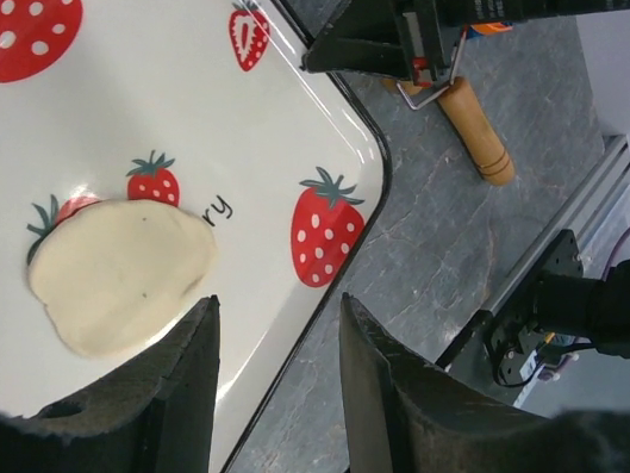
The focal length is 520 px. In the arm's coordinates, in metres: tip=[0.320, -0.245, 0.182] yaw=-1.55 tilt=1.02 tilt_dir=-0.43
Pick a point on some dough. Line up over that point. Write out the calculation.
Dough: pixel (122, 262)
Spot straight below the gripper: (109, 275)
Offset right in the picture ≈ 0.007 m
Offset up in the picture ≈ 0.008 m
Picture right, in the arm's axes = (cos(yaw), sin(yaw)) = (cos(-1.55), sin(-1.55)) = (0.021, -1.000)
Picture up, in the arm's axes = (-sin(yaw), cos(yaw)) = (1.000, 0.021)
Move = offset right * picture right + offset up * picture up = 0.007 * (0.021, -1.000) + 0.008 * (1.000, 0.021) = (0.008, -0.007) m
New position = tip + move = (0.320, -0.245) + (0.008, -0.007) = (0.328, -0.252) m
Length of the move = sqrt(0.008^2 + (-0.007)^2) = 0.011 m
Lined up already (within 0.02 m)? 0.011 < 0.02, so yes
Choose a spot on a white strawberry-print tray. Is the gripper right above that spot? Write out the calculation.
White strawberry-print tray: pixel (116, 89)
Spot straight below the gripper: (109, 275)
Offset right in the picture ≈ 0.003 m
Offset up in the picture ≈ 0.104 m
Picture right, in the arm's axes = (cos(yaw), sin(yaw)) = (cos(-1.55), sin(-1.55)) = (0.021, -1.000)
Picture up, in the arm's axes = (-sin(yaw), cos(yaw)) = (1.000, 0.021)
Move = offset right * picture right + offset up * picture up = 0.003 * (0.021, -1.000) + 0.104 * (1.000, 0.021) = (0.104, -0.001) m
New position = tip + move = (0.320, -0.245) + (0.104, -0.001) = (0.424, -0.246) m
Length of the move = sqrt(0.104^2 + (-0.001)^2) = 0.104 m
Lined up (within 0.02 m)? 0.104 >= 0.02, so no
